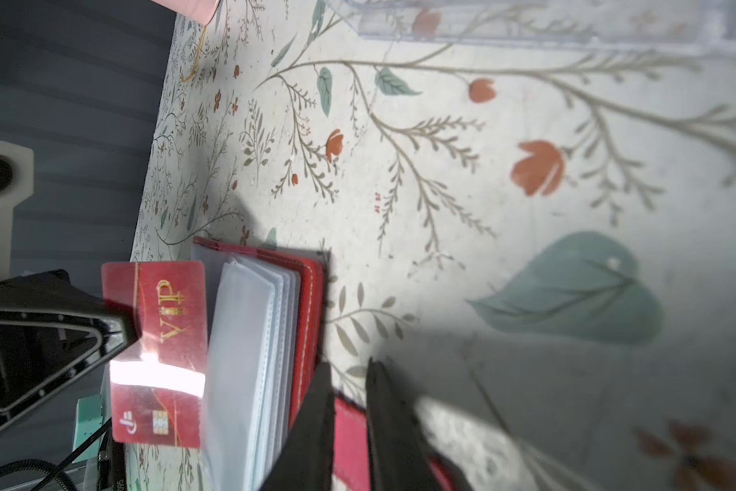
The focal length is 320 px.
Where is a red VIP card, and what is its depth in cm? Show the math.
Position in the image: (160, 368)
Endpoints: (152, 262), (162, 444)
Apparent span = sqrt((162 - 152)^2 + (444 - 262)^2) = 182 px
Physical span: about 8.2 cm
Depth = focal length * physical span / apparent span = 320 * 8.2 / 182 = 14.4 cm
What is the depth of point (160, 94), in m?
0.516
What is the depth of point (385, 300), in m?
0.099
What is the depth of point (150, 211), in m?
0.426
